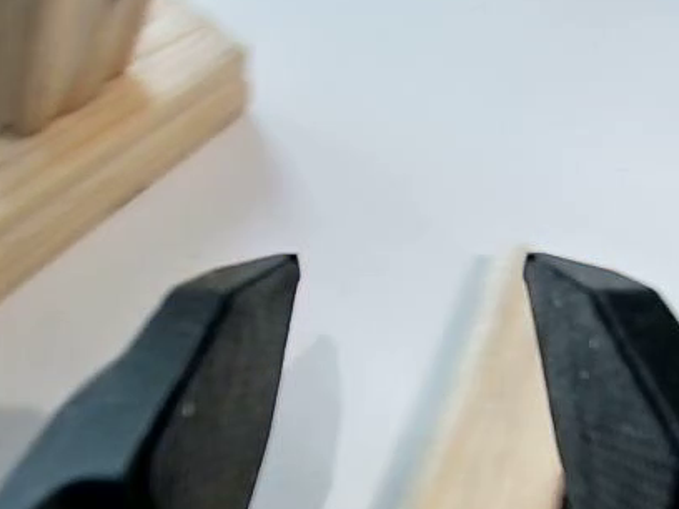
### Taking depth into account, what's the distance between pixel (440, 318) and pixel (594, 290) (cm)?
9.3

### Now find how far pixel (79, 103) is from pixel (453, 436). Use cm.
13.1

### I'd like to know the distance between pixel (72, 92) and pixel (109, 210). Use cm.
3.4

